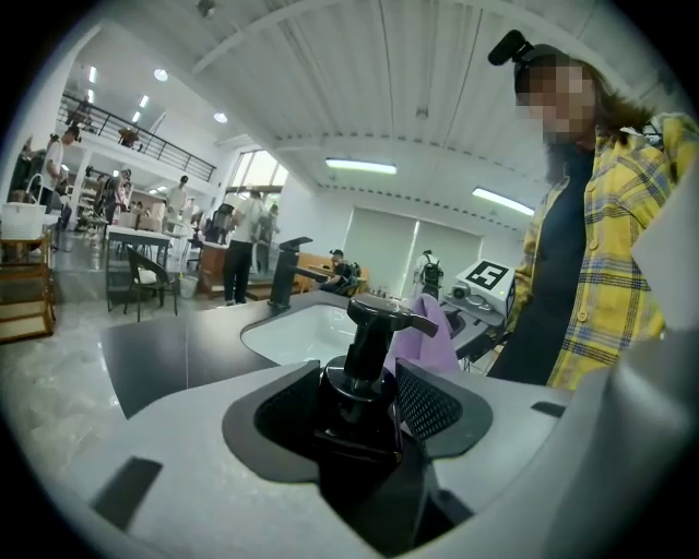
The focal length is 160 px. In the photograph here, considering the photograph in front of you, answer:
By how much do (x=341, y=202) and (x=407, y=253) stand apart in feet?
7.39

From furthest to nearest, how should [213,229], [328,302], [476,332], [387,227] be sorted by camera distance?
[387,227], [213,229], [328,302], [476,332]

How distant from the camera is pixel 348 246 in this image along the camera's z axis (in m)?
4.35

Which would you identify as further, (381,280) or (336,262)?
(381,280)

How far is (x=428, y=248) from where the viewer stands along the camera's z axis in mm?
3940

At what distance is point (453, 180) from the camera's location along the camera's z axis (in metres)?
2.47

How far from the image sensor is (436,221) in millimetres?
3759

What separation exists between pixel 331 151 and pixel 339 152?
14.7 centimetres

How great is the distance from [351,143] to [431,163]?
1350mm

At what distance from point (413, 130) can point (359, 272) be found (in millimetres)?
2484

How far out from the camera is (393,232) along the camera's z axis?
13.457ft

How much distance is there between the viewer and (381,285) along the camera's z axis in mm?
4203

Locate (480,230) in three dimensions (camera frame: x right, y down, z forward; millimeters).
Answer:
(3095, -1245, 3512)

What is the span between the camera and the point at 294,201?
4509 millimetres

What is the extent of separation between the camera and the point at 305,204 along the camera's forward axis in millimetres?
4450

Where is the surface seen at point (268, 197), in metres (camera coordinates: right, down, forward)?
(-2.887, -2.720, 4.686)

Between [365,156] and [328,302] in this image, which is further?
[365,156]

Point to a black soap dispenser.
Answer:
[364,376]
